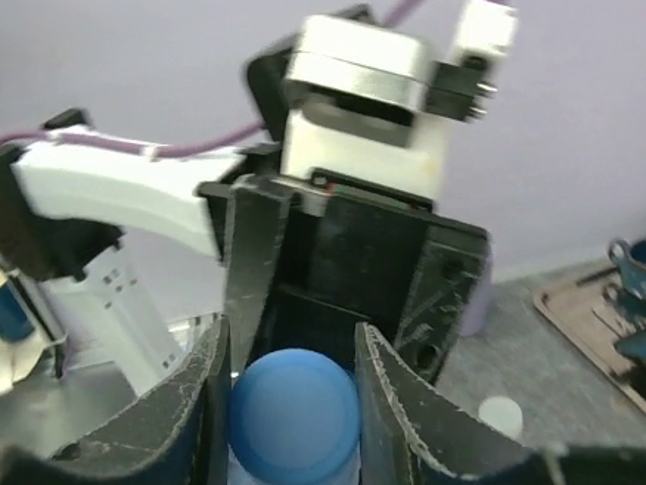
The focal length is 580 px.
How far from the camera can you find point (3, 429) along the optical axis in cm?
80.6

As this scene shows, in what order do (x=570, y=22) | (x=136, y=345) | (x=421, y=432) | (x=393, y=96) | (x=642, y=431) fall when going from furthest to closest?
(x=570, y=22)
(x=642, y=431)
(x=136, y=345)
(x=393, y=96)
(x=421, y=432)

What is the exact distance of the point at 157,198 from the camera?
14.83 inches

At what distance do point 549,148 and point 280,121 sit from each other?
672mm

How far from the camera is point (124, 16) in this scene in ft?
2.233

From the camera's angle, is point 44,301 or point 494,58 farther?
point 44,301

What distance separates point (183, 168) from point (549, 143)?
0.655 m

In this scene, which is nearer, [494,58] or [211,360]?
[211,360]

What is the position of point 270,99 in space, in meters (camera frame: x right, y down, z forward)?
(-0.027, -0.073, 0.297)

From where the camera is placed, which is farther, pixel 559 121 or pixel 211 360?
pixel 559 121

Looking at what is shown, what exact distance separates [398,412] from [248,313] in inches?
5.12

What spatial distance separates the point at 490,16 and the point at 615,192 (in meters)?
0.850

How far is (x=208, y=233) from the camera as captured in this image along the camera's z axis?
1.180ft

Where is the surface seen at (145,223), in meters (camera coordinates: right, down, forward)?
(-0.125, -0.013, 0.402)

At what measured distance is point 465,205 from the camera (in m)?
0.898

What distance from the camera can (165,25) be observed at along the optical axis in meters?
0.693

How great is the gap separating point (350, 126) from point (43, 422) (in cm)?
78.6

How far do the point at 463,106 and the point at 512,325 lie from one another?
697 millimetres

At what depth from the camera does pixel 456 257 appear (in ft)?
0.644

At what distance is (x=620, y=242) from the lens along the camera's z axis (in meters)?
0.834

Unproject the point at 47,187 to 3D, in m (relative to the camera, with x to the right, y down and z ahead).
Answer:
(-0.206, -0.041, 0.425)

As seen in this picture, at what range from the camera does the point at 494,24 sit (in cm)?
18.2

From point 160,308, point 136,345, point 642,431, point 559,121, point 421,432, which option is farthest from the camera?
point 160,308
